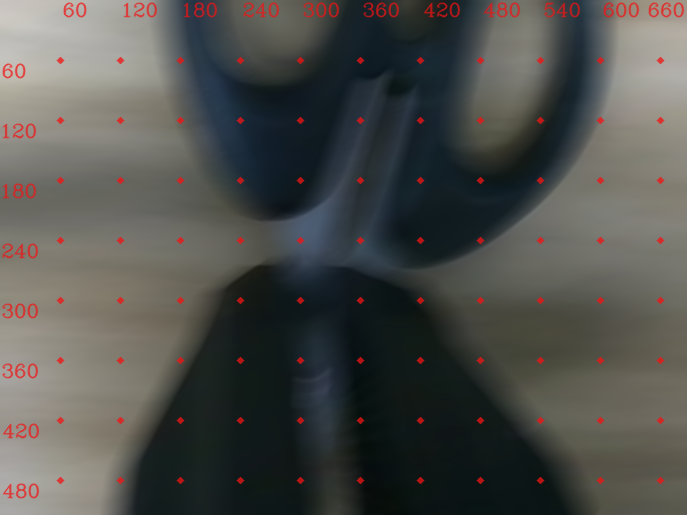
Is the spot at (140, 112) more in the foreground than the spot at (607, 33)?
Yep
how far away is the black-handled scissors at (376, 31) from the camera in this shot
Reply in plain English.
The depth is 9.3 cm.
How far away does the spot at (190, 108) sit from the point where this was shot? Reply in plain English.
8.6 cm from the camera.
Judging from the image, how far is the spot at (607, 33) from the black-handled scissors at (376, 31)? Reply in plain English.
~4.2 cm
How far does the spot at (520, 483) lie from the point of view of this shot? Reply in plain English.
Looks like 6.8 cm.
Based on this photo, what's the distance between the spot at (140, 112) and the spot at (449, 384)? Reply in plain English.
It's about 5.0 cm.
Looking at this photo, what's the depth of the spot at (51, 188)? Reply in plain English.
Somewhere near 9.2 cm.
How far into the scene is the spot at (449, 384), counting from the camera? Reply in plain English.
The camera is 7.4 cm from the spot at (449, 384).
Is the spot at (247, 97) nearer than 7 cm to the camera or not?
Nope
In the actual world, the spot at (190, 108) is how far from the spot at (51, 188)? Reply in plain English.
Straight line: 2.1 cm.
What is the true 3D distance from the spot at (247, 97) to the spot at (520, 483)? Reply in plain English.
Around 4.8 cm.
